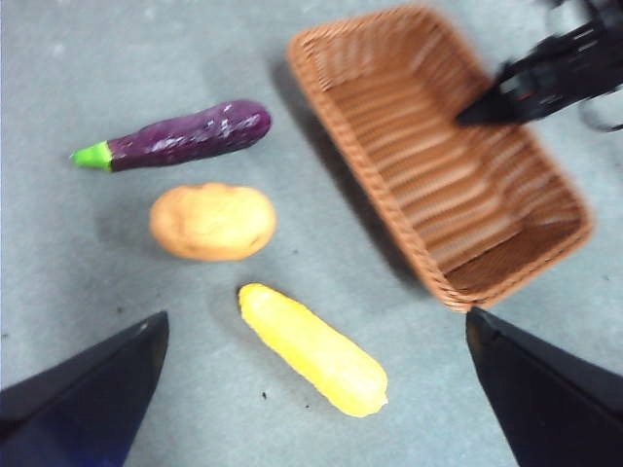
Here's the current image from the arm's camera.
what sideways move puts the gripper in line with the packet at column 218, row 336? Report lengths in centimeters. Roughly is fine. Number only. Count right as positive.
Not in view.
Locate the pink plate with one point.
Not visible.
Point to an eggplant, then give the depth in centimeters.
column 190, row 133, 38 centimetres
